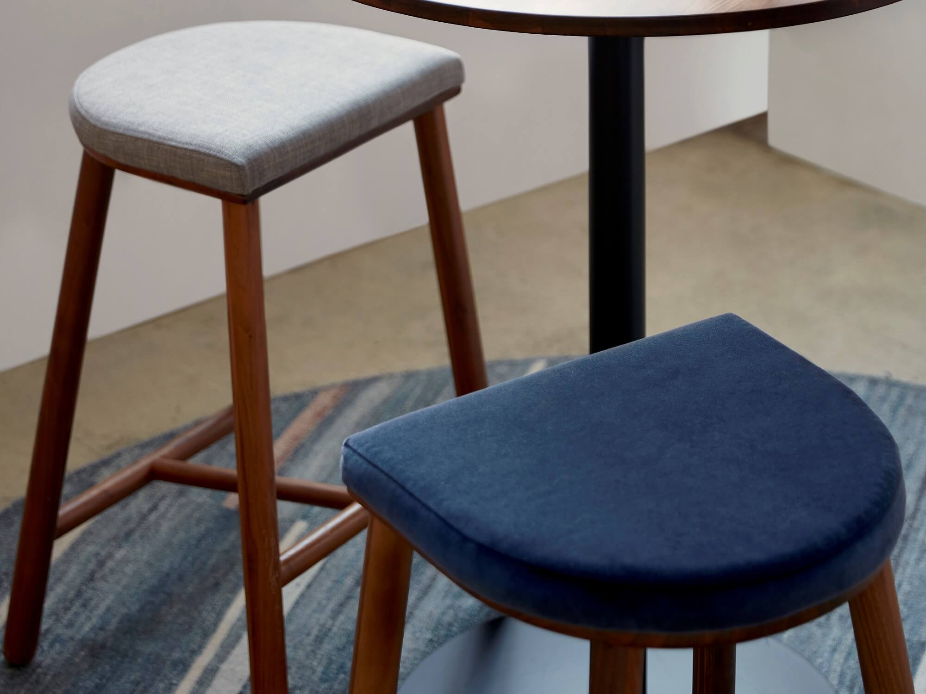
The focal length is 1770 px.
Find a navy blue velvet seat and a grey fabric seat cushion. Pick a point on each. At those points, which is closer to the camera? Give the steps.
Navy blue velvet seat: at (648, 485), depth ≈ 133.7 cm
Grey fabric seat cushion: at (253, 99), depth ≈ 174.8 cm
Compare the depths: 133.7 < 174.8
Closer to the camera: navy blue velvet seat
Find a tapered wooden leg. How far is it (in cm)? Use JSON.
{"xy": [451, 252], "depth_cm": 196.6}
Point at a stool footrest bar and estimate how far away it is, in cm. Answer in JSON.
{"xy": [230, 482], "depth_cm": 215.1}
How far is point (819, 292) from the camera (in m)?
2.81
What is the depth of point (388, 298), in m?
2.90
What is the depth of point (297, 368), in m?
2.67
